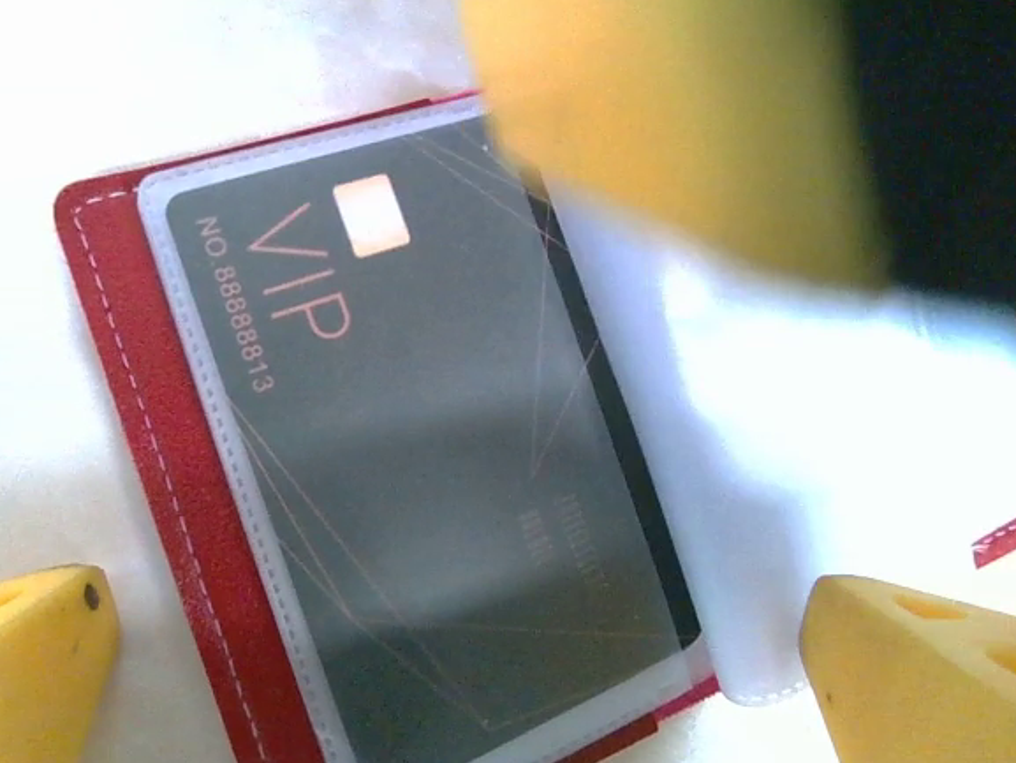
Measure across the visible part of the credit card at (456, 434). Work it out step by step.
Real span ≈ 5.7 cm
Opposite edges: (240, 509), (615, 381)
Span in pixels = √((615 - 240)² + (509 - 381)²) = 396 px
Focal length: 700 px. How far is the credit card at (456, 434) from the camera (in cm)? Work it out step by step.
Depth = focal length · real span / span in pixels = 700 · 5.7 / 396 = 10.1 cm
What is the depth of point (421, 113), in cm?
10.6
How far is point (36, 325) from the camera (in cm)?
9.9
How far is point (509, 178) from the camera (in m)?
0.106
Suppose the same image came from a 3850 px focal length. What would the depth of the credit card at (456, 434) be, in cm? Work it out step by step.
Depth = focal length · real span / span in pixels = 3850 · 5.7 / 396 = 55.4 cm
